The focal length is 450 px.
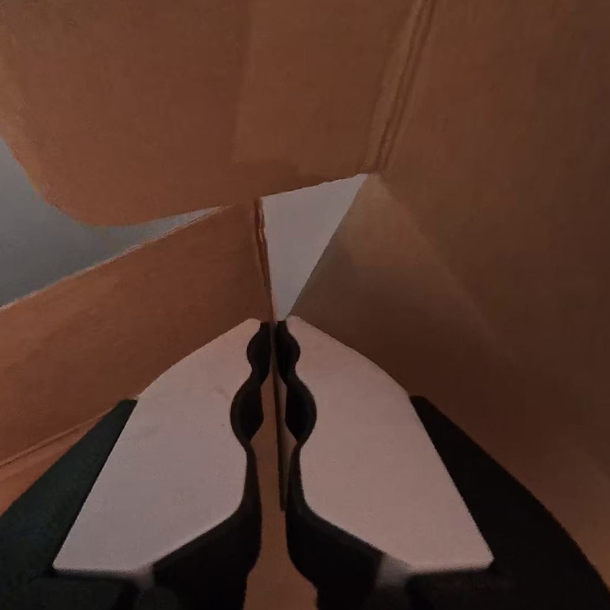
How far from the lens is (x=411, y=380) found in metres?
0.155

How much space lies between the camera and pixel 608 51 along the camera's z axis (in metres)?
0.083

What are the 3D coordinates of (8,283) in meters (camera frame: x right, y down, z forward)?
(-0.170, -0.009, 0.248)

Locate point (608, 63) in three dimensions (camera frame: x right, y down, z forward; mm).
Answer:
(50, -39, 83)

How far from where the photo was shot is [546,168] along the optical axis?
0.100 meters

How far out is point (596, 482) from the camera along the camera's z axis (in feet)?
0.371

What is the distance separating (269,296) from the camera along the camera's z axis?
0.169 metres

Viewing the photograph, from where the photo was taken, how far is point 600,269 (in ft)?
0.316

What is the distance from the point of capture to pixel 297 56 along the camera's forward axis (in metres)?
0.114

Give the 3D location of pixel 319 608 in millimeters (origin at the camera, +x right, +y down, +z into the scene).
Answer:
(5, 127, 174)

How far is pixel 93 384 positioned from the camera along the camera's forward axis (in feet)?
0.594

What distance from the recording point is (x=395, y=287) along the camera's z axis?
0.519 ft
